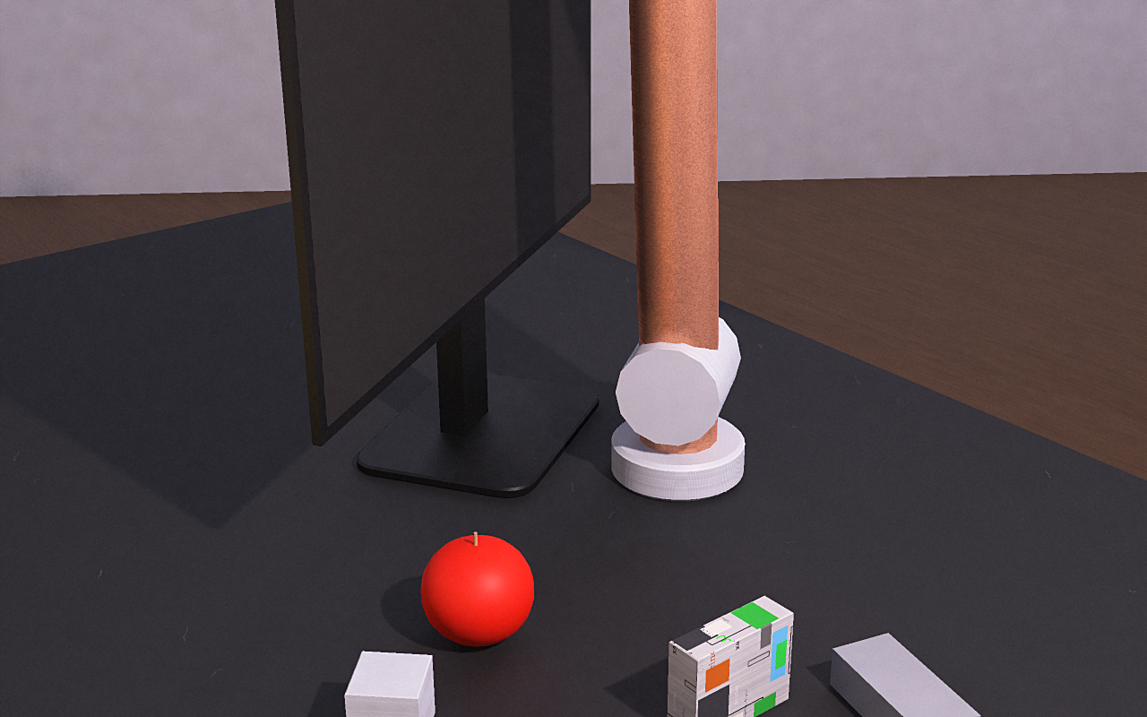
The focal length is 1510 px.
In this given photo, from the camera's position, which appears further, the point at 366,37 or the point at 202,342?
the point at 202,342

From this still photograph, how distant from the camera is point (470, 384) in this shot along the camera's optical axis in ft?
4.531

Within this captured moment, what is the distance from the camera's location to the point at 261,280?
70.31 inches

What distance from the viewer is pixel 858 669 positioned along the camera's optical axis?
1.021 metres

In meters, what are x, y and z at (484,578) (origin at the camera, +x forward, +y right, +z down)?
(1.061, -0.063, 0.154)

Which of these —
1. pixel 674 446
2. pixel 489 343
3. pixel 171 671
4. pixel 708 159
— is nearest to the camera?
pixel 171 671

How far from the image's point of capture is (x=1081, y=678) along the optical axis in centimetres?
106.0

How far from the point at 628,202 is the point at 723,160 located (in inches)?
13.06

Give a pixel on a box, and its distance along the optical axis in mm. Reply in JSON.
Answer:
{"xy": [732, 663], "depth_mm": 985}

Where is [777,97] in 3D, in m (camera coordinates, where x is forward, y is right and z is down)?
(4.140, 0.558, -0.715)

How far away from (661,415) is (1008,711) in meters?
0.381

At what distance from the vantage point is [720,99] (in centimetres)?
413.5

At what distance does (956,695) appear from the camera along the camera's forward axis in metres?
0.993

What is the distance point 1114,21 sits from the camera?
4.105 meters

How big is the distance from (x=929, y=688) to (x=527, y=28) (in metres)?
0.696

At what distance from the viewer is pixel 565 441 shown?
137.9 centimetres

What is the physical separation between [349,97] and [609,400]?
0.508m

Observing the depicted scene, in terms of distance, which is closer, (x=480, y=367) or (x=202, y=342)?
(x=480, y=367)
